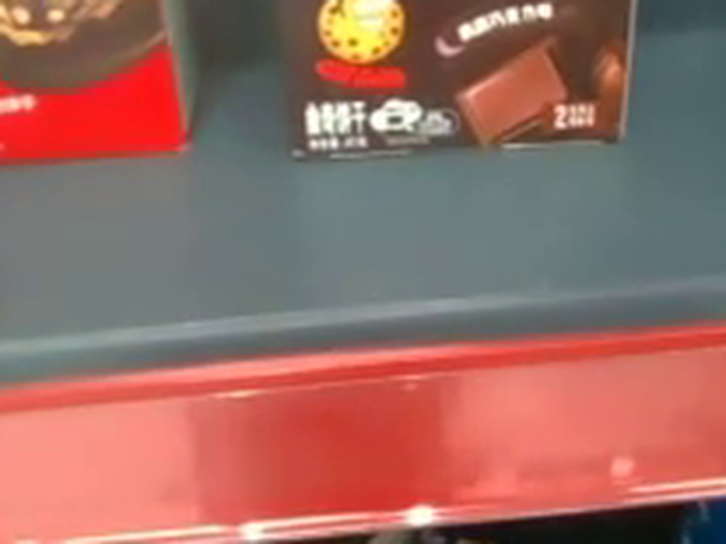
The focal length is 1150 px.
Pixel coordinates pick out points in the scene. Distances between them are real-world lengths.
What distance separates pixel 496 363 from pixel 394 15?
9.5cm

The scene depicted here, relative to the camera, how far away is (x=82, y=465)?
25.9 cm

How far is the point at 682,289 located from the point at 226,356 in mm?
106

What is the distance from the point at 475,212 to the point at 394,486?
0.075 meters

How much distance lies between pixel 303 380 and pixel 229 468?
27 mm

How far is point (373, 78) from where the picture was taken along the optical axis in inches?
12.05

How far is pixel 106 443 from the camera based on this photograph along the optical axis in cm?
25.8

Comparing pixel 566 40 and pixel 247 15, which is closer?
pixel 566 40

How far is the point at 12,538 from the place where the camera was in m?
0.263

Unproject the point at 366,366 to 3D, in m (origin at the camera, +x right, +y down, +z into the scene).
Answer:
(0.001, 0.021, 0.257)

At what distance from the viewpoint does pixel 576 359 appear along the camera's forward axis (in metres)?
0.259

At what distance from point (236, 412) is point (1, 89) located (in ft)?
0.393

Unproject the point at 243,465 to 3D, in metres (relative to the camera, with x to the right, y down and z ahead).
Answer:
(-0.027, 0.044, 0.262)

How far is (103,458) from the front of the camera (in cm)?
25.9

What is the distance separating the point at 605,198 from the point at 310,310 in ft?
0.281

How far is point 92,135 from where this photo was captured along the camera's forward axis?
323 millimetres

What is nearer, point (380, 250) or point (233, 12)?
point (380, 250)

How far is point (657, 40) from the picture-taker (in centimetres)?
37.3

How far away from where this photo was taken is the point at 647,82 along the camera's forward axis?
35.1 centimetres

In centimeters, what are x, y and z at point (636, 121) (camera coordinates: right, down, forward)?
(7.8, -4.2, 33.1)

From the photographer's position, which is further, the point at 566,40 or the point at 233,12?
the point at 233,12
